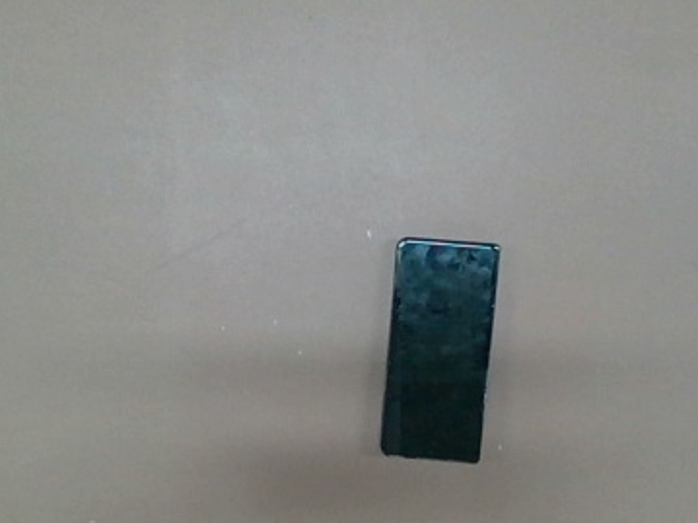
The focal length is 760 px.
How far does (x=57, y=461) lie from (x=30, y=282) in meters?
0.133

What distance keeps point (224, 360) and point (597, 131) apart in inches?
12.21

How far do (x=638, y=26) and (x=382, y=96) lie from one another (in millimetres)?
183

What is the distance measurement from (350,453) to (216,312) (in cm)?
14.2

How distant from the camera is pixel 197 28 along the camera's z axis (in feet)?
1.752

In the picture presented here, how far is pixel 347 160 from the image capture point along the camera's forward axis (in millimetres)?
538

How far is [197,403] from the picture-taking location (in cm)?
54.1

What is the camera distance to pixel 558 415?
21.39 inches

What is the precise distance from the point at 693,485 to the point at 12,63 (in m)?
0.576

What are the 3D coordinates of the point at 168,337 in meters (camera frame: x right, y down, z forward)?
(-0.131, 0.055, 0.540)

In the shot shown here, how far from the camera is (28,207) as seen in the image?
536 mm

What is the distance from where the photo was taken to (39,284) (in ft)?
1.764

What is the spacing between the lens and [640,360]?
543mm

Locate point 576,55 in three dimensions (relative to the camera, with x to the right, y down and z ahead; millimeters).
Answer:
(157, -142, 537)

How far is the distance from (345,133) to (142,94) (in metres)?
0.144

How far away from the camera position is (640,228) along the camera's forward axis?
0.540 meters

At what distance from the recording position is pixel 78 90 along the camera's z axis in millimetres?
535

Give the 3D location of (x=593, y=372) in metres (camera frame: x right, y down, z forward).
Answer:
(0.177, 0.081, 0.543)
